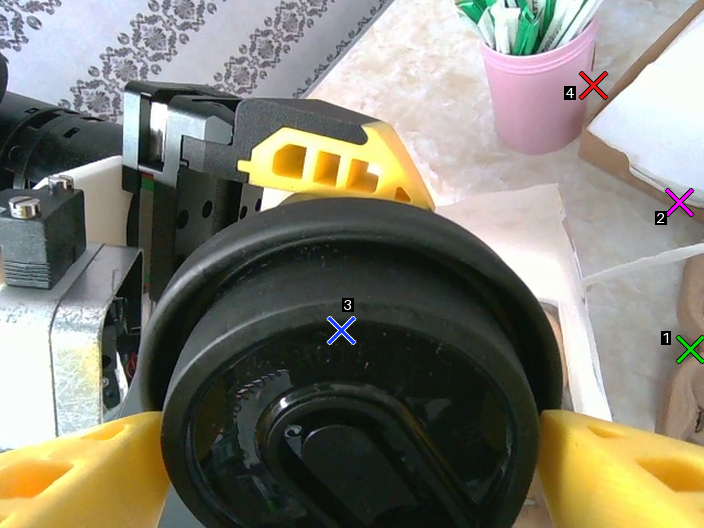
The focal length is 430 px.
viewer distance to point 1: 16 in.
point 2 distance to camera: 17 in.
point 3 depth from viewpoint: 3 in.
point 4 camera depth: 21 in.
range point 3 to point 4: 24 in.
